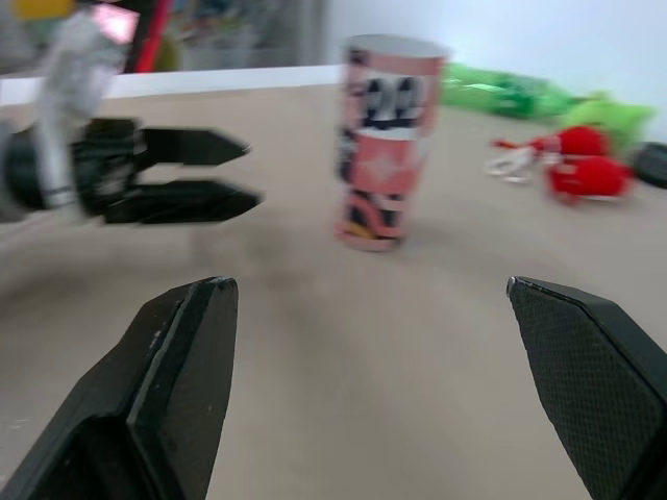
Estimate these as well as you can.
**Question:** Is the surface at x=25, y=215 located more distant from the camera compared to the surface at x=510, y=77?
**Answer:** no

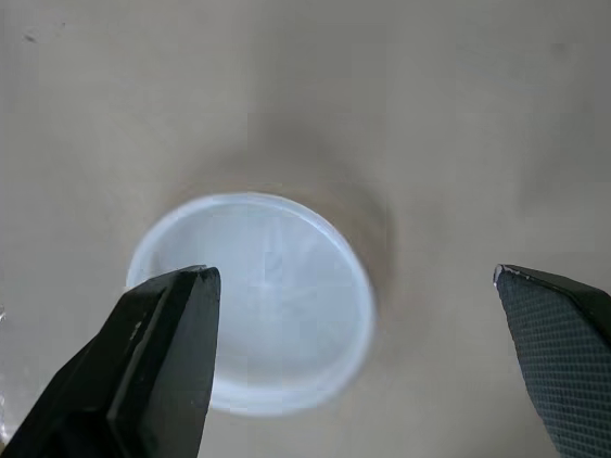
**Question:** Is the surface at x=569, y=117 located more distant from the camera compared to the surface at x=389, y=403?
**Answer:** no

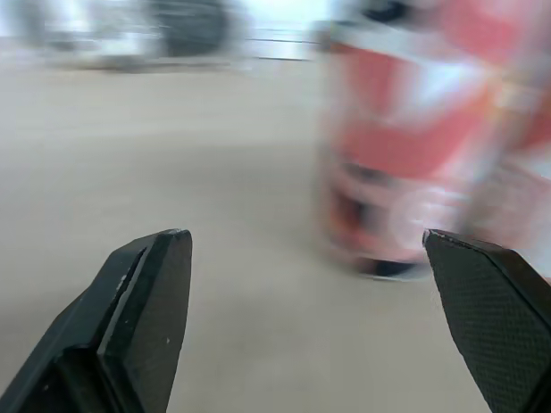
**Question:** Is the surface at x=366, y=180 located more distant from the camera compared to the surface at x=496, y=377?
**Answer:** yes

